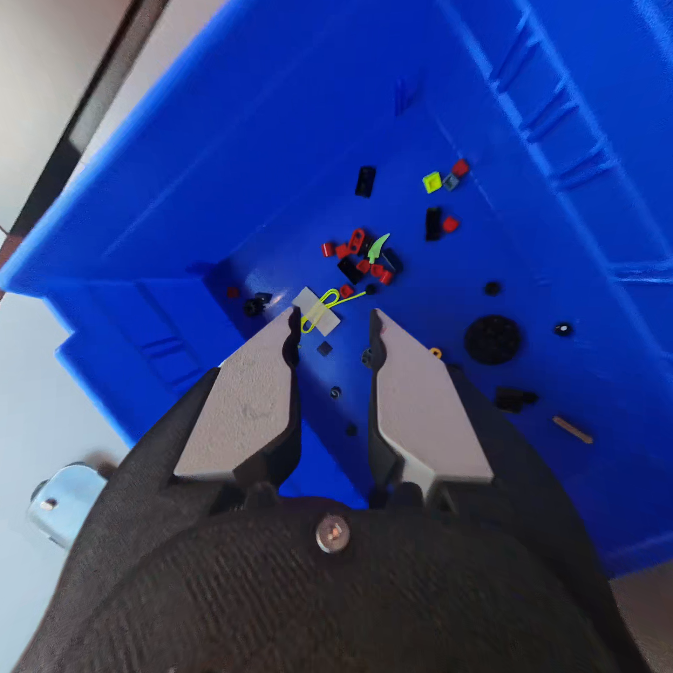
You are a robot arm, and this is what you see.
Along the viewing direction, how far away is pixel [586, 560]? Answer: 50 millimetres
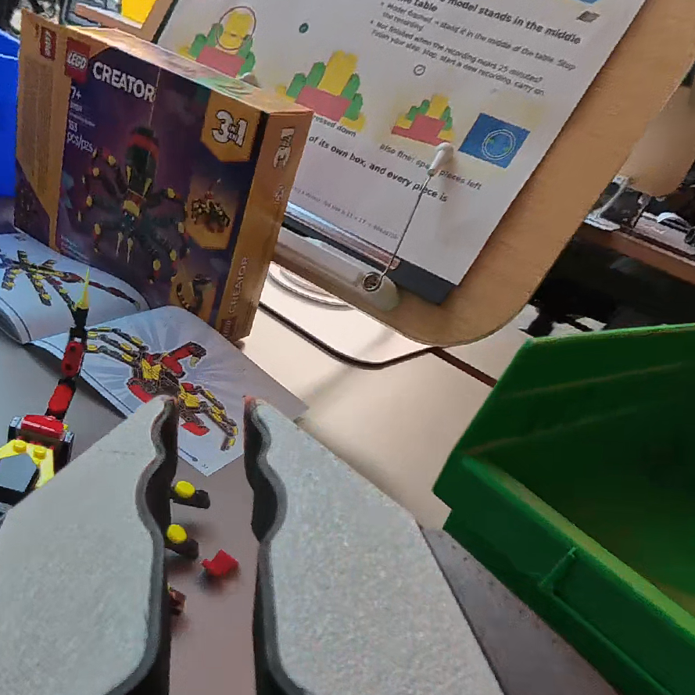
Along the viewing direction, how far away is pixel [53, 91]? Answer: 404 millimetres
